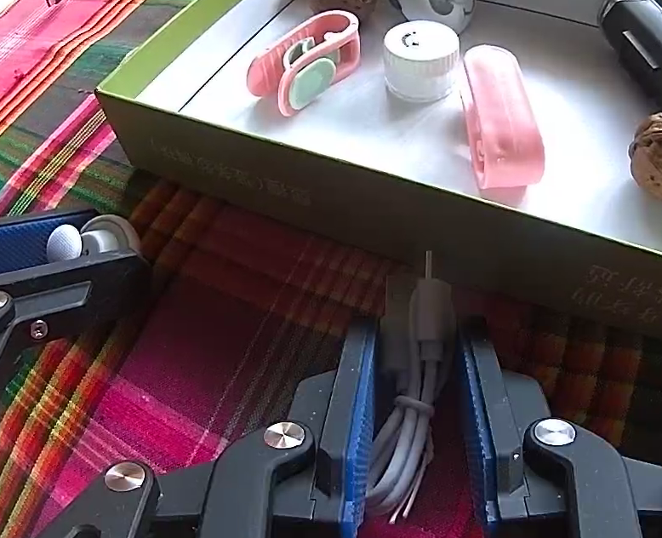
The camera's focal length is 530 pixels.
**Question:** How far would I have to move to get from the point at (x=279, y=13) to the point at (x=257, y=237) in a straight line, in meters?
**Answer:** Around 0.125 m.

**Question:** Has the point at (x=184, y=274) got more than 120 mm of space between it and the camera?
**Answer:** yes

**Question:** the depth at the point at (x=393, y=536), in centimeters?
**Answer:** 10.7 cm, roughly.

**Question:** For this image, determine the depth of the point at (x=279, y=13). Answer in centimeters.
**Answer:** About 22.0 cm.

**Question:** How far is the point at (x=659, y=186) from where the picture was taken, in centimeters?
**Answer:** About 13.0 cm.

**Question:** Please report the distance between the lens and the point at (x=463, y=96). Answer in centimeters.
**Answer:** It's 15.9 cm away.

